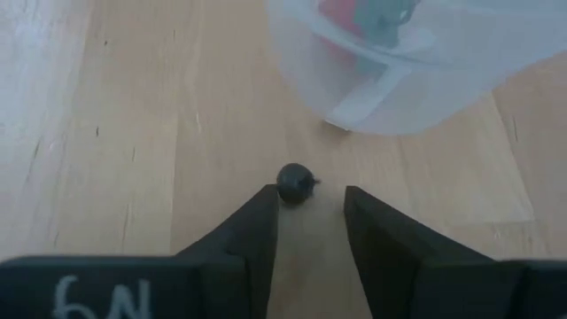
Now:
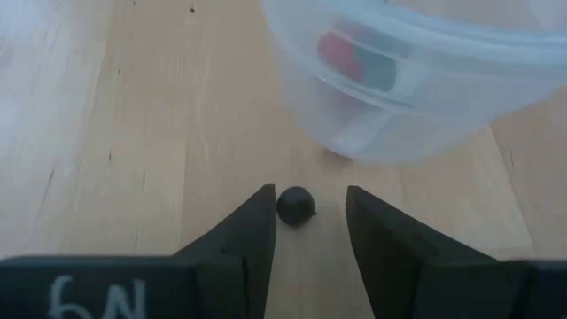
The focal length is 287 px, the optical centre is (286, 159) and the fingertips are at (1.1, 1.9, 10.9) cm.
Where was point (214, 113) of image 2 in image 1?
[207, 86]
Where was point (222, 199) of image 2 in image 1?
[216, 179]
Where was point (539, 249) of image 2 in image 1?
[542, 223]
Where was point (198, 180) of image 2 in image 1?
[190, 158]
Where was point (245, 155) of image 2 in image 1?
[240, 131]
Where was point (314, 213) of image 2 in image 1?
[312, 192]
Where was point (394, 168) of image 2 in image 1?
[395, 139]
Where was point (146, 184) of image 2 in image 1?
[136, 163]
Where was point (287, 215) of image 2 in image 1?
[285, 195]
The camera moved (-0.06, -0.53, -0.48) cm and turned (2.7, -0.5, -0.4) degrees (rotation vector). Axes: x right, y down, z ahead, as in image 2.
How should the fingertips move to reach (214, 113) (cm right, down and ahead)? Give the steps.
Same point in image 1: (207, 86)
Lens distortion: small
Corrected for the turn = (207, 86) rotated by (-2.7, 0.5, 0.4) degrees = (211, 100)
Shift in y = 100 - 113 = -13 px
Pixels from centre = 100 - 159 = -59 px
Depth = (focal length × move down - pixels from centre × move ahead) / shift = (287 × (-0.53) - (-59) × (-0.48)) / (-13) = (-152.11 - 28.32) / (-13) = -180.43 / (-13) = 13.9 cm
Right of the camera = (x - centre x) × depth / focal length = (214 - 286) × 13.9 / 287 = -3.5 cm
Down from the camera = (y - centre y) × depth / focal length = (113 - 159) × 13.9 / 287 = -2.2 cm
Offset = (right, down, depth) - fingertips = (-3.5, -2.2, 13.9) - (1.1, 1.9, 10.9) = (-4.6, -4.1, 3.0) cm
Between the fingers? no
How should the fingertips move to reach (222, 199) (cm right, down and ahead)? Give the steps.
Same point in image 1: (216, 179)
Lens distortion: small
Corrected for the turn = (216, 179) rotated by (-2.7, 0.5, 0.4) degrees = (218, 192)
Shift in y = 192 - 199 = -7 px, too small to triangulate
Depth by eye ≈ 12.0 cm
Right of the camera = (x - centre x) × depth / focal length = (222 - 286) × 12.0 / 287 = -2.7 cm
Down from the camera = (y - centre y) × depth / focal length = (199 - 159) × 12.0 / 287 = 1.7 cm
Offset = (right, down, depth) - fingertips = (-2.7, 1.7, 12.0) - (1.1, 1.9, 10.9) = (-3.8, -0.2, 1.1) cm
Between the fingers? maybe
